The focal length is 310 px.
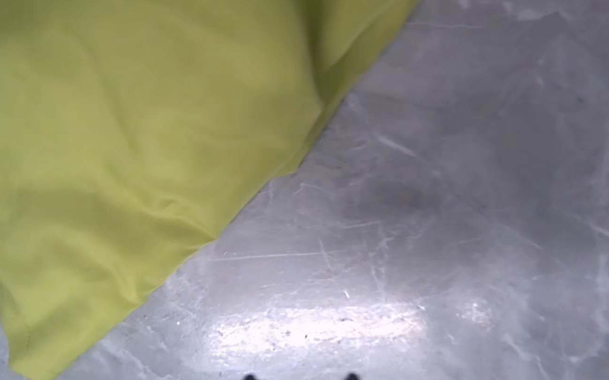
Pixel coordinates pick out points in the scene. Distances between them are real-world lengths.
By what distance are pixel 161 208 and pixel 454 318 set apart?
153 mm

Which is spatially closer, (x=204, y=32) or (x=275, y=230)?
(x=204, y=32)

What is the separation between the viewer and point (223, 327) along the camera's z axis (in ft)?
0.582

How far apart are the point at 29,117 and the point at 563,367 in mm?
278

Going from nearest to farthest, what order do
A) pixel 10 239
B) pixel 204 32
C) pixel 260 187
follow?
pixel 204 32
pixel 260 187
pixel 10 239

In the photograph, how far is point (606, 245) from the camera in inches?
5.50

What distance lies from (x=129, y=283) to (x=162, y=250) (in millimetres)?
29

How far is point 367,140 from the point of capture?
15.7 cm

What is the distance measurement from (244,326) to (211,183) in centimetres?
8.2

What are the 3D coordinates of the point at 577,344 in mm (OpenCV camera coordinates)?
(125, 67, 144)

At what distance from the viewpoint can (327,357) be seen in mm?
166

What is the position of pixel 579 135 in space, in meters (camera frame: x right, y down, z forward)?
(0.118, -0.021, 0.140)

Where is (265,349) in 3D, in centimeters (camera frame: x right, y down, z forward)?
(-2.2, 8.6, 17.3)

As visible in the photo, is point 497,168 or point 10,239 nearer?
point 497,168

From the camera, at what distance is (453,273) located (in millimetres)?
152

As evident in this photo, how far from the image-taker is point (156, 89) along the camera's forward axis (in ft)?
0.447

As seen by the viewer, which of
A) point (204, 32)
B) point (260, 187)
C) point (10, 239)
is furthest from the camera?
point (10, 239)

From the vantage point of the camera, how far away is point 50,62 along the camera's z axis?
5.62 inches

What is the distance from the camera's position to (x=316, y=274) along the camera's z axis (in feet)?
0.541

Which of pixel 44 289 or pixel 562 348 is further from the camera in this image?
pixel 44 289

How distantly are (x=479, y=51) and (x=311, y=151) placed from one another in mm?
85

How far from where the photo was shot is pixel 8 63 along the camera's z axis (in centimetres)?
14.4

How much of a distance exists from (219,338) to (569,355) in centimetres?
17.6
